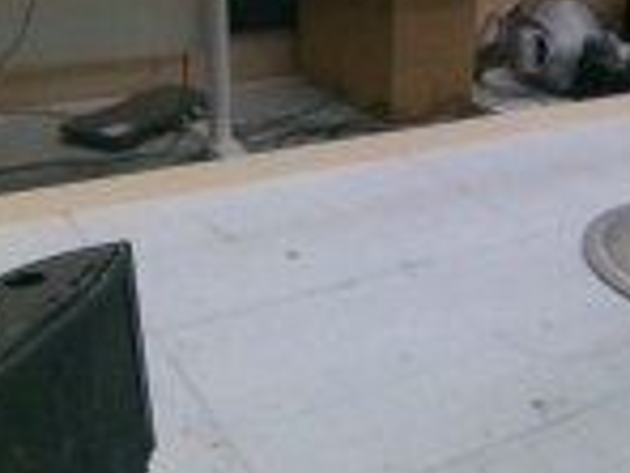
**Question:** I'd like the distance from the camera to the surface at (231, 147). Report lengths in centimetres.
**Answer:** Around 222.7cm.

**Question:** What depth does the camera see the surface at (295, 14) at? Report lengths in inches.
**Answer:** Around 110.7in.

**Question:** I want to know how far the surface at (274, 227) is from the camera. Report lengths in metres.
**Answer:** Around 0.481m.

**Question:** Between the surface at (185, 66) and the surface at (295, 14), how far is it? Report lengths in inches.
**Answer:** Around 16.8in.

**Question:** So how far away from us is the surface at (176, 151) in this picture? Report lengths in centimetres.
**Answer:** Around 232.4cm.

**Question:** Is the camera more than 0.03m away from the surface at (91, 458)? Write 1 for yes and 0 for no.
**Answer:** 1

